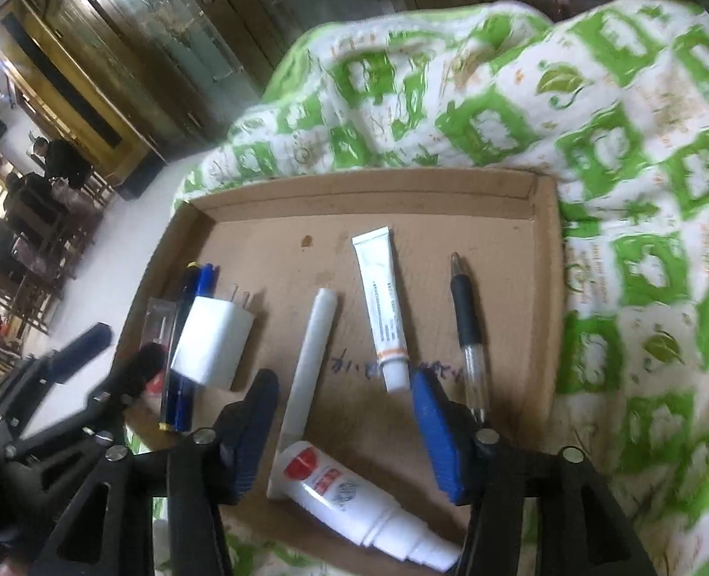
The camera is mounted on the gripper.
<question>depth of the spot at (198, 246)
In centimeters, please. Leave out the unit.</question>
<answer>27.6</answer>
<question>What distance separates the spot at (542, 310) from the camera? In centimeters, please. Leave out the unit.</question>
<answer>12.6</answer>
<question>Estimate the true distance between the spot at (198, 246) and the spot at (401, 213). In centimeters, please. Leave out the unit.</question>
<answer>19.7</answer>
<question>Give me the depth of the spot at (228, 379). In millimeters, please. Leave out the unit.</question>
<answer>184</answer>
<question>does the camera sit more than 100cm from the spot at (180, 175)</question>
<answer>Yes</answer>
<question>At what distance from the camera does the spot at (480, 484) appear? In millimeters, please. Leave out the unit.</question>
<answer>64</answer>
